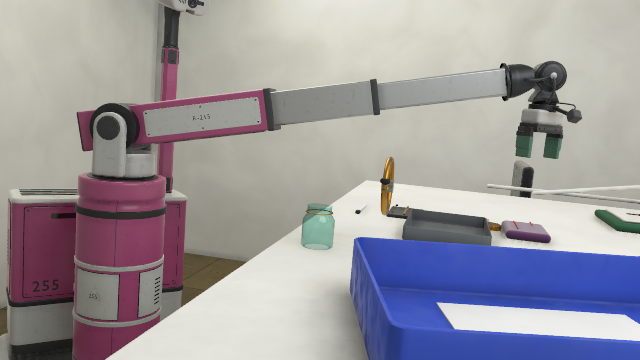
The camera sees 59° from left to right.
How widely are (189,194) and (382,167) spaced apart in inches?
49.59

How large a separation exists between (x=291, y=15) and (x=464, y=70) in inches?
41.90

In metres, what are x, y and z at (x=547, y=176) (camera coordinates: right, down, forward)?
(1.259, -0.019, 3.145)

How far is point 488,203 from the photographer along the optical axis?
6.649 feet

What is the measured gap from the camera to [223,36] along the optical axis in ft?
11.474

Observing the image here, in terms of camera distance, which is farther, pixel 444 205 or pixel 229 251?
pixel 229 251

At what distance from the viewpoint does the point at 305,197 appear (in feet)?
11.428

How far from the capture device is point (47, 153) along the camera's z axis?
2741mm

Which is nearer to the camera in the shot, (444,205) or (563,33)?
(444,205)

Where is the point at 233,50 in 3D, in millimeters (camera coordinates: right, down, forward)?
(-531, -795, 3492)

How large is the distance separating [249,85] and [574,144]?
190.1 cm

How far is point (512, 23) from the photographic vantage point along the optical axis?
3105 millimetres

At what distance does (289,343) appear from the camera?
2.301 feet

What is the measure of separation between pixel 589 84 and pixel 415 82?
209.4 centimetres

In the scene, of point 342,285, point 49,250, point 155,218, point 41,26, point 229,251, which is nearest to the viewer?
point 342,285

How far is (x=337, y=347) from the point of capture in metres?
0.701

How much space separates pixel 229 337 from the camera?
0.704 meters

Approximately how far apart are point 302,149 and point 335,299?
8.560 ft

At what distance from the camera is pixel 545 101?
1.344 metres

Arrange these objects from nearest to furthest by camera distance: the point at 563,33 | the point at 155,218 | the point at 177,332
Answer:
1. the point at 177,332
2. the point at 155,218
3. the point at 563,33

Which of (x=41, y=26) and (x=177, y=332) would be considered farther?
(x=41, y=26)

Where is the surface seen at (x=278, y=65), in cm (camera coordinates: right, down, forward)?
(-25.1, -69.2, 343.5)

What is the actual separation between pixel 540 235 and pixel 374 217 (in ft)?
1.417
